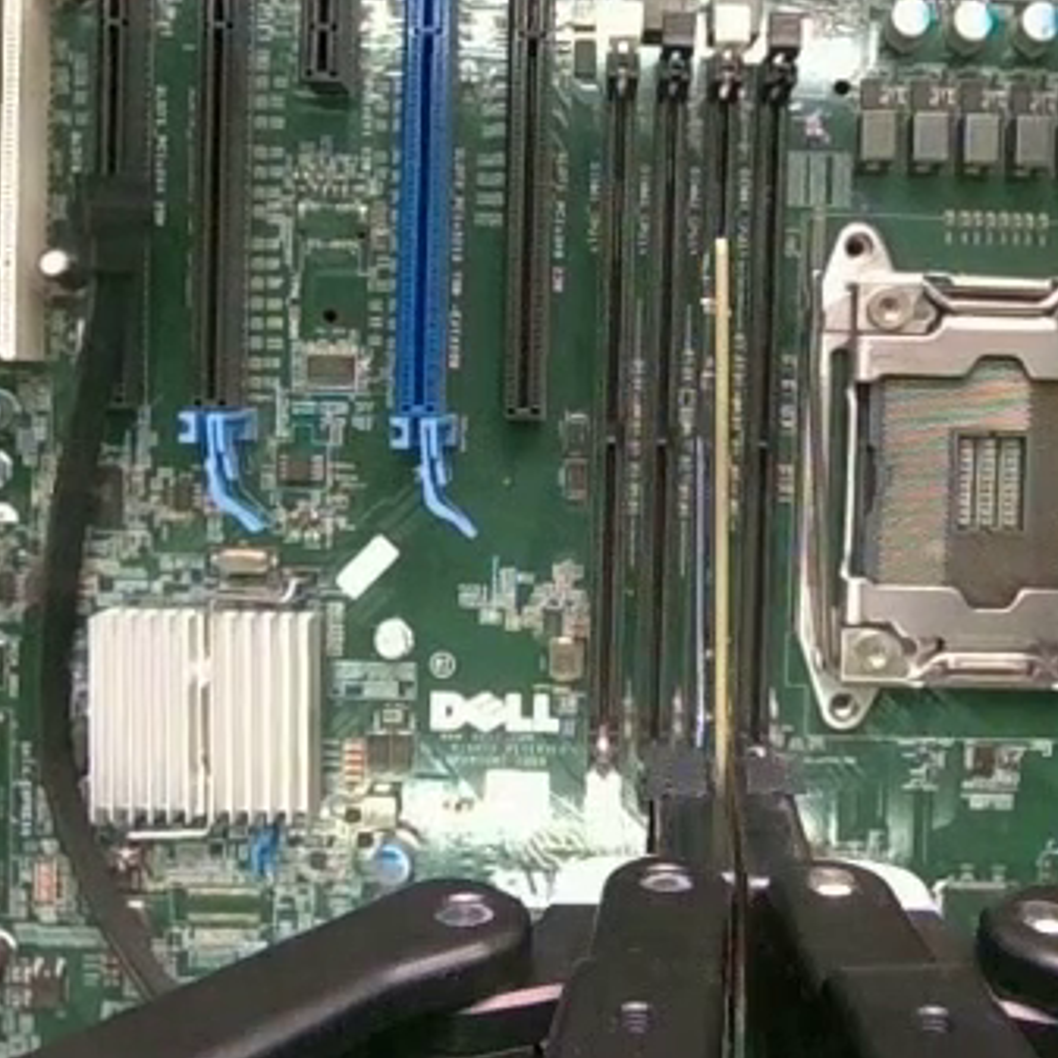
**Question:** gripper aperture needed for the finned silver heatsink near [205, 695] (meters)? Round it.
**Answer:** 0.05 meters

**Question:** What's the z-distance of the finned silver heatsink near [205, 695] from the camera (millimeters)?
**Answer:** 247 millimeters

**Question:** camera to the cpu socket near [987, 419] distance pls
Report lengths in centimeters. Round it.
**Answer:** 25 centimeters

